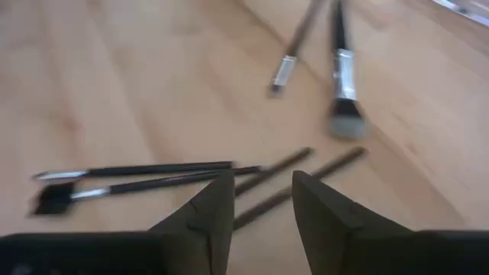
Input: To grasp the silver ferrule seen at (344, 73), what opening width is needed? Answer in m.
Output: 0.014 meters
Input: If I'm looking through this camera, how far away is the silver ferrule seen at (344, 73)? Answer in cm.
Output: 18.5 centimeters
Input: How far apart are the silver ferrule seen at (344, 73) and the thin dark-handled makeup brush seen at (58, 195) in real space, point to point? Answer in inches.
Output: 8.8 inches
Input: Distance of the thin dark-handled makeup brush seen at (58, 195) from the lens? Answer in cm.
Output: 17.0 centimeters
